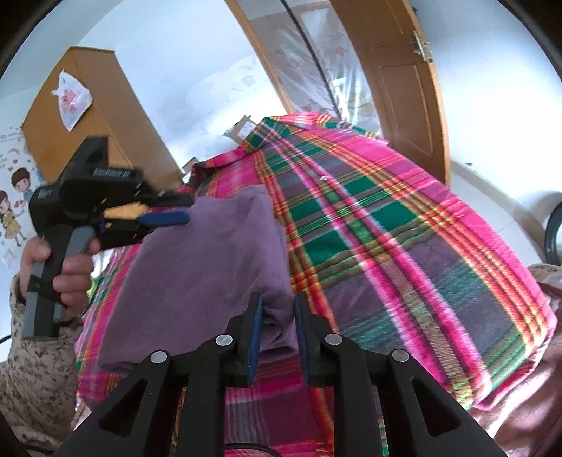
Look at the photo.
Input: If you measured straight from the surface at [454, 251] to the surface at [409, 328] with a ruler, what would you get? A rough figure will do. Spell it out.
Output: eight centimetres
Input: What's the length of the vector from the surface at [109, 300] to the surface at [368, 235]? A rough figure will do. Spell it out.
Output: forty-eight centimetres
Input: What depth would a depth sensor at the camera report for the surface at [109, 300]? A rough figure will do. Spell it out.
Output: thirty-four centimetres
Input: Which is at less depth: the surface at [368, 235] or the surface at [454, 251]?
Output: the surface at [454, 251]
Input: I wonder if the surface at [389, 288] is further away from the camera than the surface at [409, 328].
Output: yep
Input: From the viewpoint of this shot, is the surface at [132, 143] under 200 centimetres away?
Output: yep
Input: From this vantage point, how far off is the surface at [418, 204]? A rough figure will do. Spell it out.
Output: nineteen centimetres
